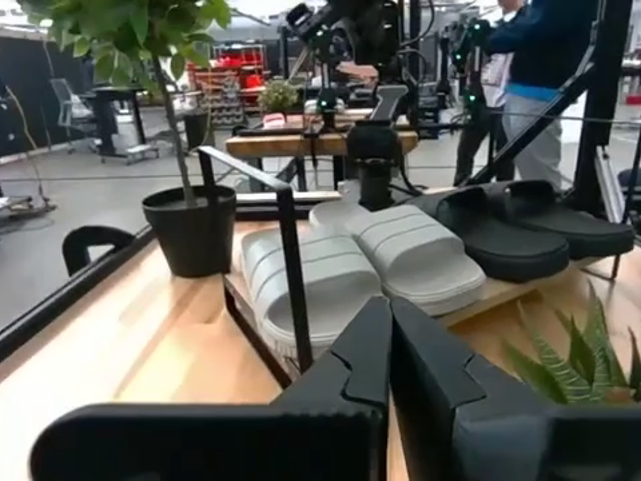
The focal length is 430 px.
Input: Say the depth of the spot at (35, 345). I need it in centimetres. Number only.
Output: 46
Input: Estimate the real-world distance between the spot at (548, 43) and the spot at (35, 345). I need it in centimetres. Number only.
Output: 192
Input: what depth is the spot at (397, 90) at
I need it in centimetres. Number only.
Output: 73
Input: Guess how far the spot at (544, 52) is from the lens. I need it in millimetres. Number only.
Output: 1688
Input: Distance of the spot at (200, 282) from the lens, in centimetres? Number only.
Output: 57
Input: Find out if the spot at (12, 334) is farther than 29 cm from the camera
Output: Yes
